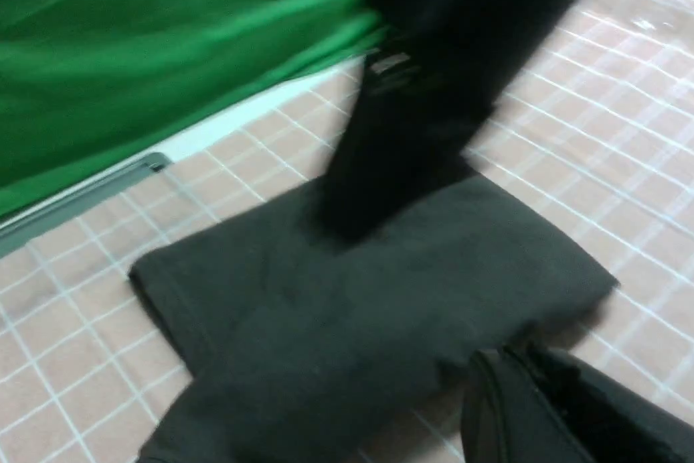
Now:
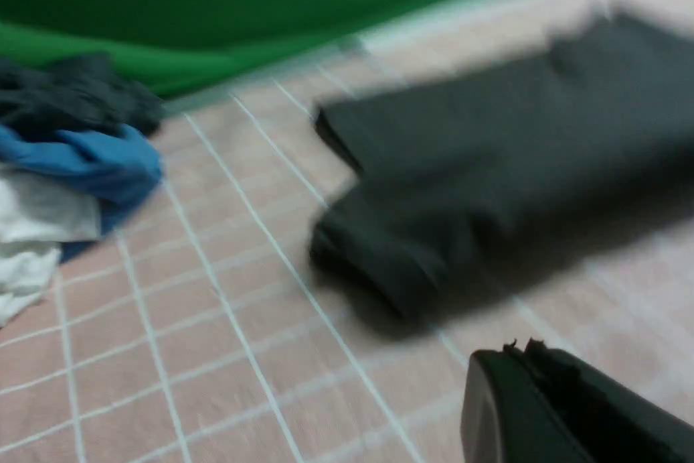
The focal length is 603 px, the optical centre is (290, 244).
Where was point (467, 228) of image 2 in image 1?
out of view
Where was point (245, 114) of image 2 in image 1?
[50, 279]
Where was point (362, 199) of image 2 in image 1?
[187, 443]
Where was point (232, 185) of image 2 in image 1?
[48, 395]
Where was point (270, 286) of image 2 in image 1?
out of view
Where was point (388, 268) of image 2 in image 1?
out of view
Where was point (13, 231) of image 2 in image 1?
out of view
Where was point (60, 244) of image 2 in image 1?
out of view
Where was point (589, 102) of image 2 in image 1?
[383, 275]
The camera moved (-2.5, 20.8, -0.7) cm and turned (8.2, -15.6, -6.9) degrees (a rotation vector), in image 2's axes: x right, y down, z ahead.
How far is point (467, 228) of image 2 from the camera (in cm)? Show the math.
Same point in image 1: out of view, so can't triangulate
Depth ≈ 32.0 cm
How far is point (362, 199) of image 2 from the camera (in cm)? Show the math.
Same point in image 1: (187, 443)
Lens distortion: small
Corrected for the turn = (187, 443) rotated by (-8.2, 15.6, 6.9) degrees = (321, 536)
Parallax in y = 536 - 199 = 337 px
Pixels from centre = 536 - 244 = 292 px
Depth = (focal length × move down - pixels from centre × move ahead) / parallax = (603 × 20.8 - 292 × (-0.7)) / 337 = (12542.4 - (-204.4)) / 337 = 12746.8 / 337 = 37.8 cm
